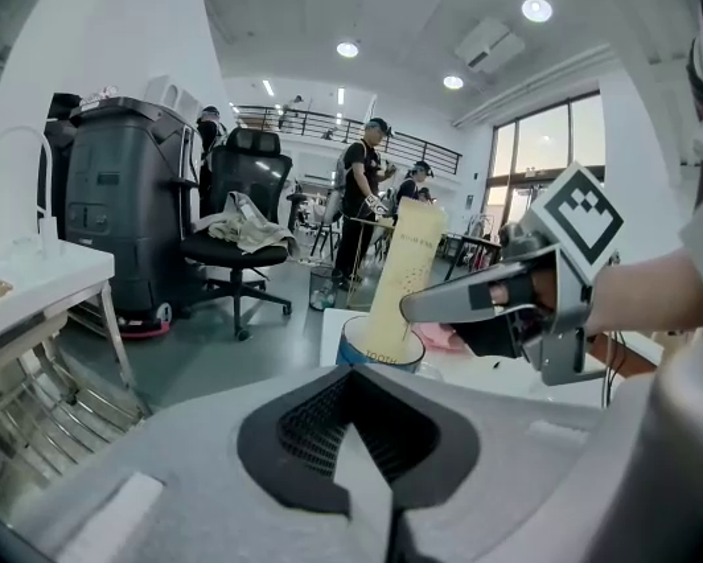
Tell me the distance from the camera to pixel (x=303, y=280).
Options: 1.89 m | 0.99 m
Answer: 1.89 m
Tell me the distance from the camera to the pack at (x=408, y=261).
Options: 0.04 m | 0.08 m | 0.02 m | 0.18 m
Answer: 0.18 m
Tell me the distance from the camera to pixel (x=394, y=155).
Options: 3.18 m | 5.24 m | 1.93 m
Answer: 5.24 m
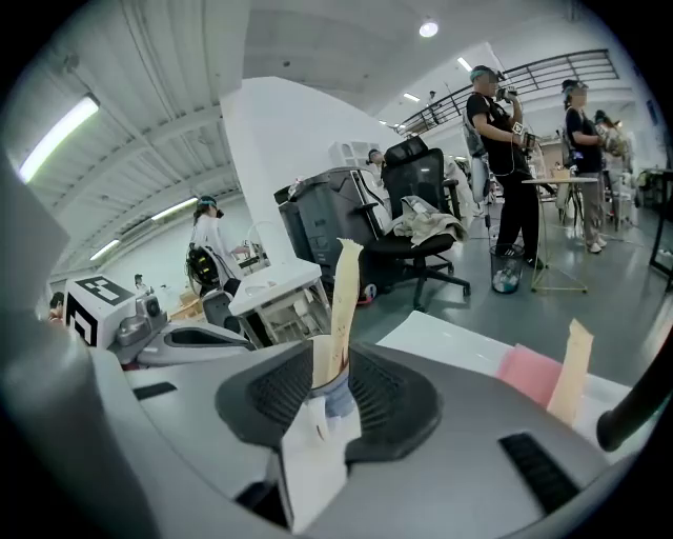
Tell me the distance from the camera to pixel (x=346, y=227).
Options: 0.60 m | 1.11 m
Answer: 1.11 m
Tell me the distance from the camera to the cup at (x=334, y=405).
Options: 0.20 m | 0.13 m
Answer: 0.13 m
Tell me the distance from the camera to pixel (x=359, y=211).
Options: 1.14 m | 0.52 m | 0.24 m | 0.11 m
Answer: 1.14 m
